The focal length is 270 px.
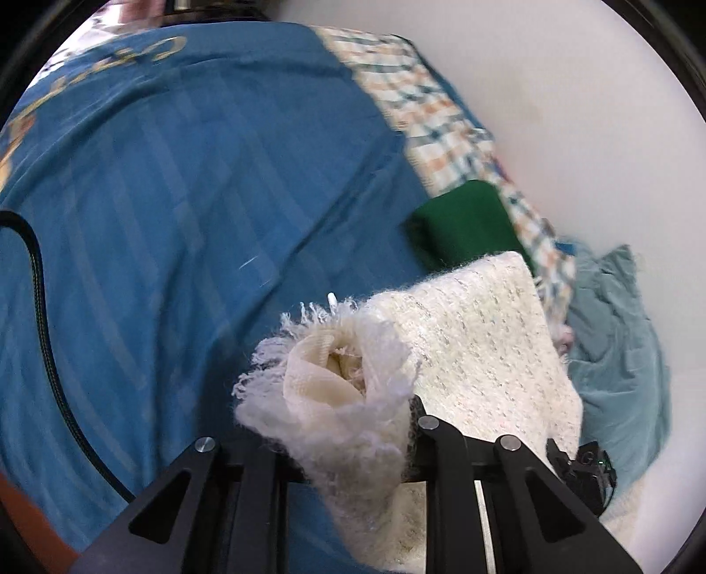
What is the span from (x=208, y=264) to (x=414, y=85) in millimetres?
784

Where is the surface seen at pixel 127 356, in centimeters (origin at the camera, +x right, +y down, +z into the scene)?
(-21.0, 4.9, 18.3)

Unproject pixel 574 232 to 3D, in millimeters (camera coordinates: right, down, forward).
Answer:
(913, -294, 834)

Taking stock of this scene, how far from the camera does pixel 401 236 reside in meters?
0.439

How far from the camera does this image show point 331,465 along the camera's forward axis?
70 mm

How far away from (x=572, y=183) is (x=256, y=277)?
1.152 metres

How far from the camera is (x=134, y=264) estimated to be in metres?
0.201

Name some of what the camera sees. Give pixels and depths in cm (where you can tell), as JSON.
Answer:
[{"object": "blue bedspread", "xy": [177, 212], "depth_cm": 23.6}, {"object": "white wall", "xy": [574, 115]}, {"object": "matt green fabric", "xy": [463, 221], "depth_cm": 43.9}]

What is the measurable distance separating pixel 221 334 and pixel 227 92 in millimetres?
370

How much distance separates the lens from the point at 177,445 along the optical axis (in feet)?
0.604

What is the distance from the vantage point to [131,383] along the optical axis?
17.7 cm

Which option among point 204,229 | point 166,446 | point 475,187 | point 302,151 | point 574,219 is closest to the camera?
point 166,446

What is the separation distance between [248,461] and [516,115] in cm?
120.6

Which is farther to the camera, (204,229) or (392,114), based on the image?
(392,114)

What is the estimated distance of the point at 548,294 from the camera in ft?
2.237

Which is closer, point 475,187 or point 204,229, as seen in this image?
point 204,229

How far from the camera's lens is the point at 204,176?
0.856ft

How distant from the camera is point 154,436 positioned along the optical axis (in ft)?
0.577
